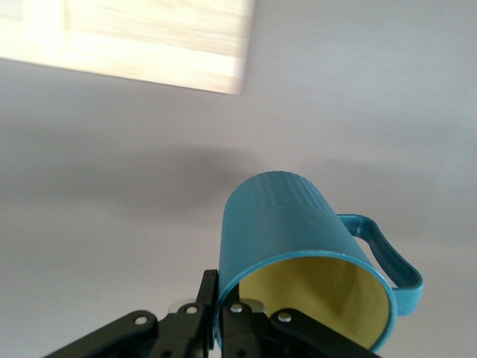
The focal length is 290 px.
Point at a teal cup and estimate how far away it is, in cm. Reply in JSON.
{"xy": [292, 253], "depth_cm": 12.3}
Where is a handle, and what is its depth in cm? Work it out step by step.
Position in the image: (363, 227)
Opposite edges: (361, 215), (416, 306)
Size in pixels = √((416 - 361)² + (306 - 215)²) = 106 px
Physical size ≈ 6.8 cm
Depth = focal length · physical size / size in pixels = 290 · 6.8 / 106 = 18.6 cm
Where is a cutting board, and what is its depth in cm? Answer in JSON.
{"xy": [186, 44], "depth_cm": 28.3}
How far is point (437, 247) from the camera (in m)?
0.378
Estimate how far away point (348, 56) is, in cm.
30.2
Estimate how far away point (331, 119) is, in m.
0.323
